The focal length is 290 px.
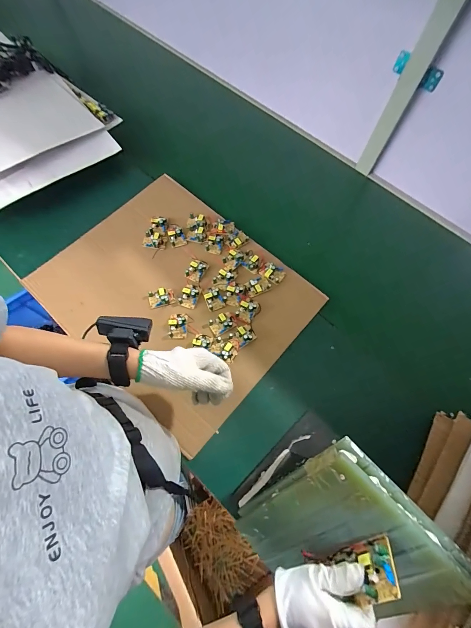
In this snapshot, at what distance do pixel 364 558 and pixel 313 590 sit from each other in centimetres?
6.9

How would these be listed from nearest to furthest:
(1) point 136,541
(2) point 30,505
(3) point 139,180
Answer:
(2) point 30,505 → (1) point 136,541 → (3) point 139,180

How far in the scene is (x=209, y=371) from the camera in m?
0.40

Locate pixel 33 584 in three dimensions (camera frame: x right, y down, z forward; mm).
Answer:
(-131, 176, 187)

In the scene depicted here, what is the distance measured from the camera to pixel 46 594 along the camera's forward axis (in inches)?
7.40

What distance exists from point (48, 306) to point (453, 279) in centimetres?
89.2

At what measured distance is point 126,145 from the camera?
2.701 feet

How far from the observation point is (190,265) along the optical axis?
2.016 feet

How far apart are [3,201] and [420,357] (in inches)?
40.94

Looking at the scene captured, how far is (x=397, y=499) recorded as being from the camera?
0.31 meters

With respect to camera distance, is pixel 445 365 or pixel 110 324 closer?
pixel 110 324

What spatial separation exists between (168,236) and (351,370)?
1.567ft

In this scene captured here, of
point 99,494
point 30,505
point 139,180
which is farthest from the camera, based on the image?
point 139,180

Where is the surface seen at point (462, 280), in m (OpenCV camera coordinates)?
(0.516, -0.076, 0.652)

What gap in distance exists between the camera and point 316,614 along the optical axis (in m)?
0.30

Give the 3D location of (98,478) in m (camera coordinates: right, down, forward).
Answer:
(-0.125, 0.151, 0.263)

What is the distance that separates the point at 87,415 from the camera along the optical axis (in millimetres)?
281

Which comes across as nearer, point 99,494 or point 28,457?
point 28,457

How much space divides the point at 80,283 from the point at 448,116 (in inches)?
33.93

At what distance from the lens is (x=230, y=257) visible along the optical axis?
628mm

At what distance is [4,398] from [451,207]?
1071 mm

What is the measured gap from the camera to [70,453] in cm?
24.8

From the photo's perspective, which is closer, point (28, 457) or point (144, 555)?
point (28, 457)
